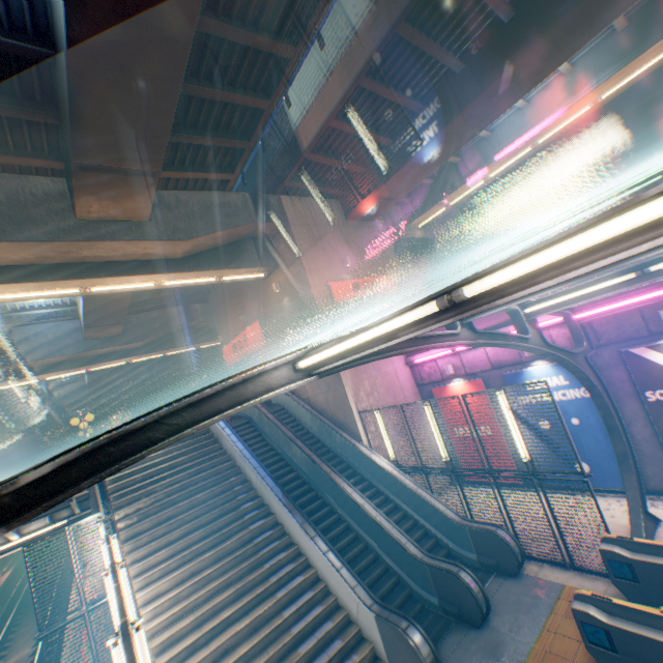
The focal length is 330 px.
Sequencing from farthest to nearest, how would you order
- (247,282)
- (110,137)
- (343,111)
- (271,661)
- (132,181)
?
(247,282), (343,111), (132,181), (110,137), (271,661)

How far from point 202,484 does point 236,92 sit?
1274 cm

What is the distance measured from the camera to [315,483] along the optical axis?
12.3 metres

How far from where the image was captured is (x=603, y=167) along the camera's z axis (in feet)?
82.5

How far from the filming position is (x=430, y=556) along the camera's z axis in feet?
29.3

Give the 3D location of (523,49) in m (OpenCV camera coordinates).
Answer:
(5.79, -8.51, 9.99)

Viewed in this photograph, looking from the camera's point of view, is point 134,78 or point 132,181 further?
point 132,181

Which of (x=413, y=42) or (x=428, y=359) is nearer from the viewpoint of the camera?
(x=413, y=42)

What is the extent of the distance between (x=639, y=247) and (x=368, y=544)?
446 inches

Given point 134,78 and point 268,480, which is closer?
point 134,78

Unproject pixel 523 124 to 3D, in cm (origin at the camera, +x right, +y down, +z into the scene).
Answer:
(867, -933, 1496)

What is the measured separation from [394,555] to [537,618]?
352cm

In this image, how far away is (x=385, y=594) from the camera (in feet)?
30.0

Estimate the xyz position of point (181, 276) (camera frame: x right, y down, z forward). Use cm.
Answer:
(-612, -227, 1356)

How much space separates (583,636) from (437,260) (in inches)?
845

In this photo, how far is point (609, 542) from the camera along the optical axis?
23.9 feet

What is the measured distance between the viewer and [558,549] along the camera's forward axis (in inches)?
339

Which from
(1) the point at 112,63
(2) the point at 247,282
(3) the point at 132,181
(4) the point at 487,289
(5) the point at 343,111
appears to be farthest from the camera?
(2) the point at 247,282

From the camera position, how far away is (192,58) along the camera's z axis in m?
8.50

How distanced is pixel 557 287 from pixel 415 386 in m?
11.8

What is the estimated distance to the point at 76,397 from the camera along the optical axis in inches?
1480

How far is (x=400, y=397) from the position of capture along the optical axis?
1555 centimetres

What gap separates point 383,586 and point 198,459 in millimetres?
7909
